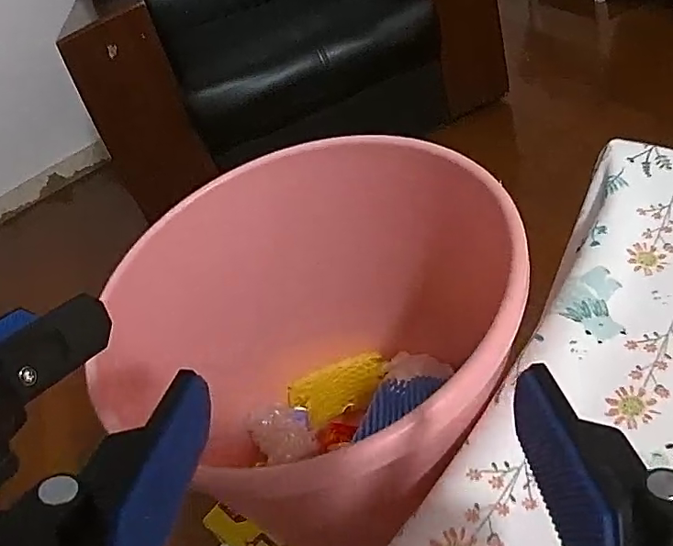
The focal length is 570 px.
In this image, the depth of the spot at pixel [204, 342] is roughly 358 mm.
In this image, the depth of the spot at pixel [463, 493] is roughly 194 mm.
In this image, the depth of the spot at pixel [636, 294] is roughly 238 mm.
